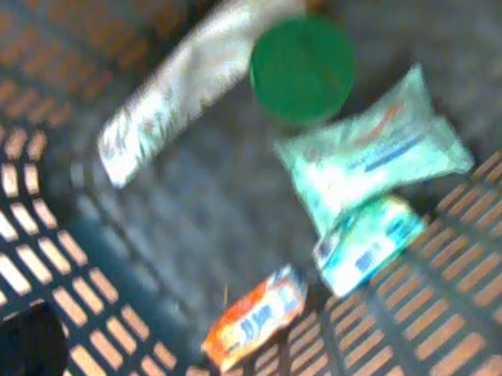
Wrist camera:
**Question:** In this image, is the packet at (269,309) less than 110 millimeters from the tips of the fingers? Answer yes or no.
**Answer:** No.

